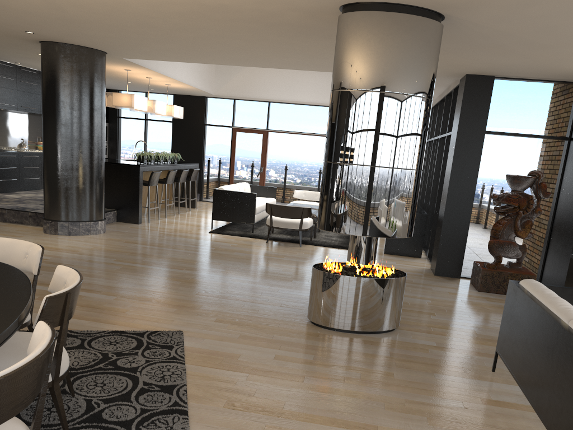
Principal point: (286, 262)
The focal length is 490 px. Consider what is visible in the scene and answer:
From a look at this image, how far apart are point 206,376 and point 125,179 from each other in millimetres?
6418

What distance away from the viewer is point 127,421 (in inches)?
108

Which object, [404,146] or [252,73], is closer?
[404,146]

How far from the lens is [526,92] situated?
6.51m

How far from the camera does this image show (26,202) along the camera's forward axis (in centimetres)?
889

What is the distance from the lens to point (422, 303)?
18.4 ft

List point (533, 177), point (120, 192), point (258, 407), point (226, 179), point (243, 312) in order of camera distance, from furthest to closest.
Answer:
point (226, 179) → point (120, 192) → point (533, 177) → point (243, 312) → point (258, 407)

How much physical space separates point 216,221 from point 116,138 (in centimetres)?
529

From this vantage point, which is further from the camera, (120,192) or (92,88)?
(120,192)

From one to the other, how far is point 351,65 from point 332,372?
243 centimetres

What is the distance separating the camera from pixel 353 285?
14.2ft

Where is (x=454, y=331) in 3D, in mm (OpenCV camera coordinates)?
(1624, 664, 4770)

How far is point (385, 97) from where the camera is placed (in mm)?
3985

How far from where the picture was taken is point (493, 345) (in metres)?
4.47

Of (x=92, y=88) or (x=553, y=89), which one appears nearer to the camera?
(x=553, y=89)

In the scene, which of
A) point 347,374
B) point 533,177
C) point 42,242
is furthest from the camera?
point 42,242

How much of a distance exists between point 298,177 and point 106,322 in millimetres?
11199

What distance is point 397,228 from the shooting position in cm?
428

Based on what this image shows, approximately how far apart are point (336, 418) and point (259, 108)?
10999 millimetres

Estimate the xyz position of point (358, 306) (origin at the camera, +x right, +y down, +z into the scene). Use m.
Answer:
(0.64, 0.39, 4.38)

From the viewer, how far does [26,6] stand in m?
5.01

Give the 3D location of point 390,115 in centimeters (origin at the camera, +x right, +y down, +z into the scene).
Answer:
(85, -119, 402)

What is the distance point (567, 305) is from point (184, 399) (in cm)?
238
